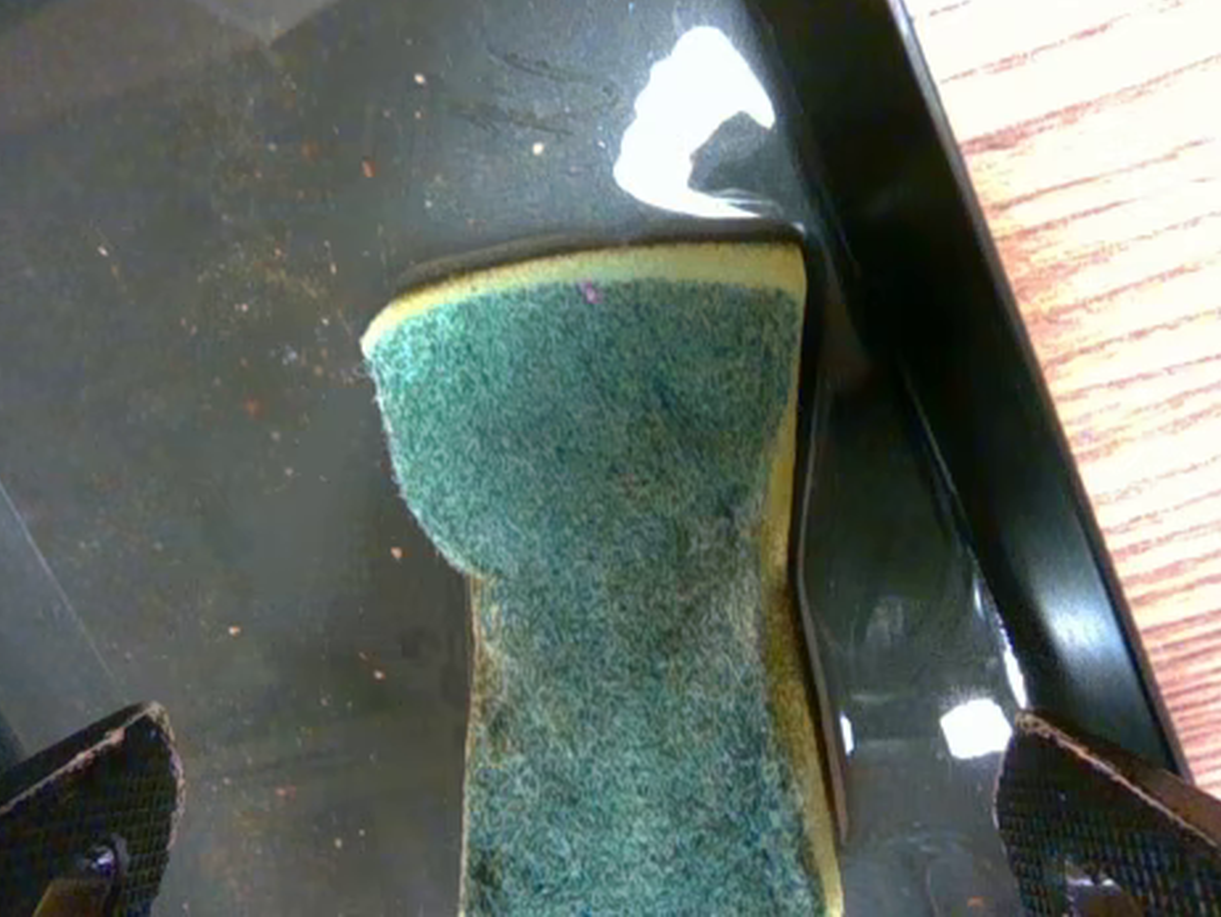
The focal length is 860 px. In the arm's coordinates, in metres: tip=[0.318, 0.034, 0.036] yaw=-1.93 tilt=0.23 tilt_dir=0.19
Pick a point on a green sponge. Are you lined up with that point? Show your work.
Green sponge: pixel (632, 574)
Spot straight below the gripper: (597, 682)
Error right in the picture ~ 0.004 m
Error up in the picture ~ 0.014 m
Picture right, in the arm's axes = (cos(yaw), sin(yaw)) = (cos(-1.93), sin(-1.93)) = (-0.352, -0.936)
Picture up, in the arm's axes = (-sin(yaw), cos(yaw)) = (0.936, -0.352)
Move = error right * picture right + error up * picture up = 0.004 * (-0.352, -0.936) + 0.014 * (0.936, -0.352) = (0.012, -0.009) m
Target = tip + move = (0.318, 0.034) + (0.012, -0.009) = (0.330, 0.025) m
Length of the move = sqrt(0.012**2 + (-0.009)**2) = 0.015 m
Lined up (within 0.02 m)? 0.015 < 0.02, so yes
